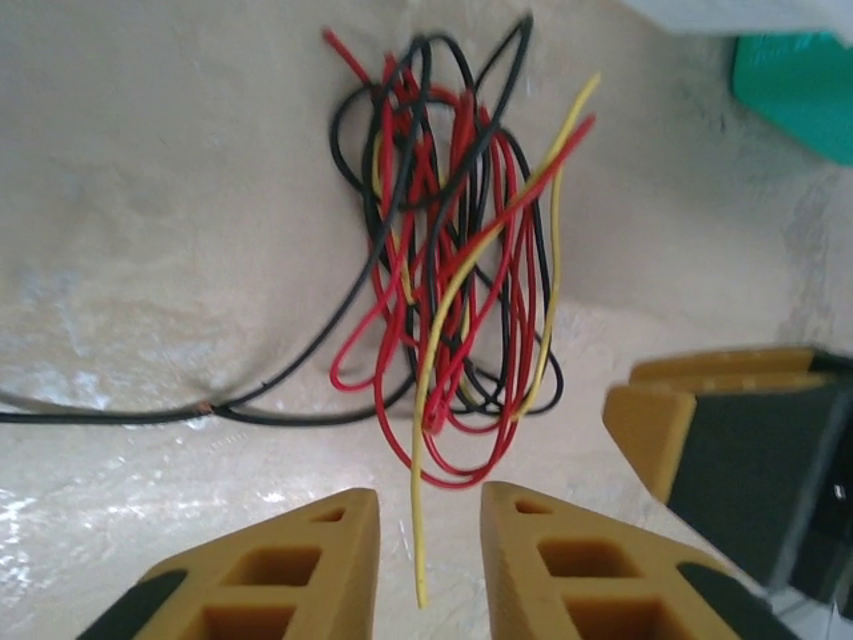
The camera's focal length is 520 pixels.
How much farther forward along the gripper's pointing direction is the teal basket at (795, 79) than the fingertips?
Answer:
26.9cm.
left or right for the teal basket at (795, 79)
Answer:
Right.
